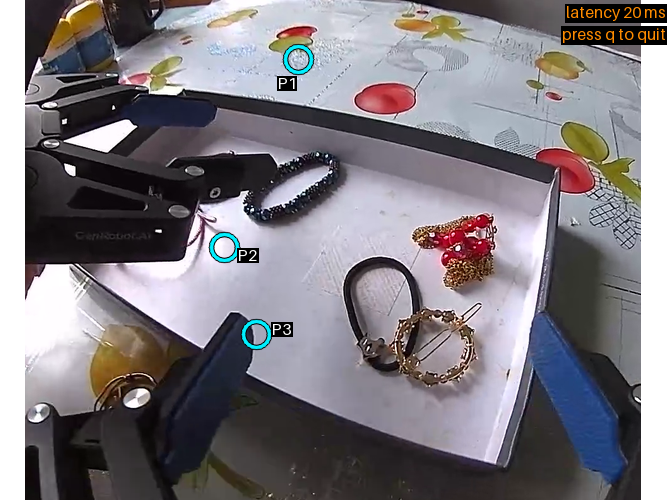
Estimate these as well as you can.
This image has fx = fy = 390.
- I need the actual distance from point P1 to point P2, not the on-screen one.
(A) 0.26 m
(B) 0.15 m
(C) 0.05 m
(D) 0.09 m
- A
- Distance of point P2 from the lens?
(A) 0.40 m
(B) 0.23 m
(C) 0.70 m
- B
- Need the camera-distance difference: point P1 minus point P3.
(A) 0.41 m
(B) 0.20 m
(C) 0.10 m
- B
